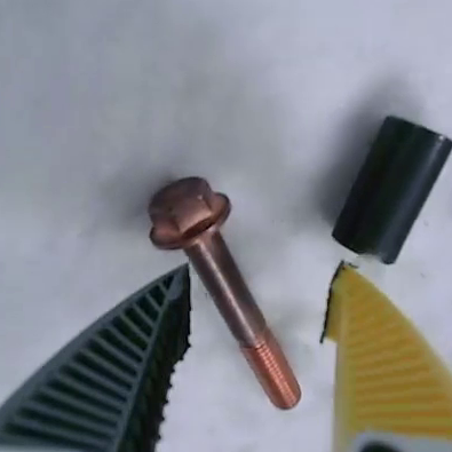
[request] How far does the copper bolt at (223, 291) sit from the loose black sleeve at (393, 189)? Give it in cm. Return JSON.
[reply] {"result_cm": 5}
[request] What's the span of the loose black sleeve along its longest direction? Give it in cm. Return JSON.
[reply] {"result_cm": 4}
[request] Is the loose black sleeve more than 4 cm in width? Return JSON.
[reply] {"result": false}
